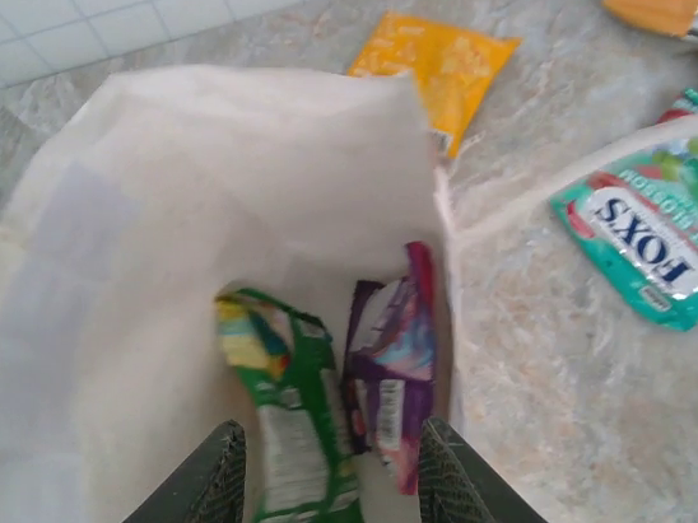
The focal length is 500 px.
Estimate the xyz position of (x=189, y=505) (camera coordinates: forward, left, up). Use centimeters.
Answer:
(6.1, 2.0, -3.1)

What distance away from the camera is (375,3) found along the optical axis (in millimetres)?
509

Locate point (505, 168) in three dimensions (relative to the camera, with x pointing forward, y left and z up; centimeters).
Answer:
(43.4, -13.3, 7.9)

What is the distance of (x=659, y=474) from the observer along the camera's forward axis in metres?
0.349

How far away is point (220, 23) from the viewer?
0.549m

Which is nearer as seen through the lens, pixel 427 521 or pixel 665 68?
pixel 427 521

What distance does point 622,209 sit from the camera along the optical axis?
0.377 m

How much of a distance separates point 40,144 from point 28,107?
54 millimetres

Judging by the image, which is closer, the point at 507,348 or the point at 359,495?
the point at 359,495

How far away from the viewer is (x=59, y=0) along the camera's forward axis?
0.485m

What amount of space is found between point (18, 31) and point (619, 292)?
621mm

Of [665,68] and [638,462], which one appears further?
[665,68]

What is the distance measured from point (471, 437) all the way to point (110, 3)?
53.2 cm

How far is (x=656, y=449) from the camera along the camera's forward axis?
354 mm

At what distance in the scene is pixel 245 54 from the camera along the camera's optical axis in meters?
0.512

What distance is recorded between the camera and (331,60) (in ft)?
1.619

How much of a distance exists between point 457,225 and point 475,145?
0.252 ft
